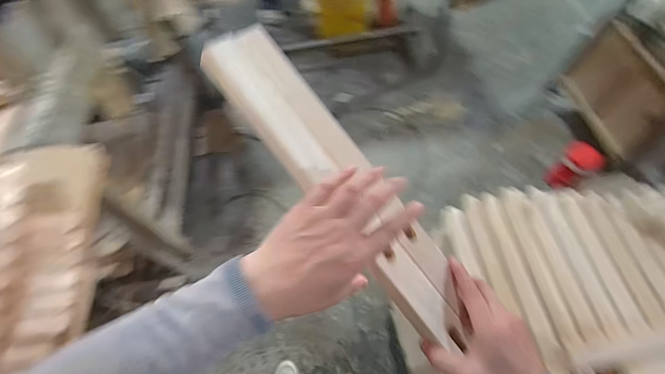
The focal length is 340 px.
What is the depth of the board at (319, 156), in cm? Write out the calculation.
Opposite edges: (219, 36), (466, 344)
Physical size ≈ 40.4 cm
Size in pixels = √((466 − 219)² + (344 − 36)²) = 395 px
Depth = focal length × physical size ÷ size in pixels = 340 × 40.4 ÷ 395 = 34.8 cm
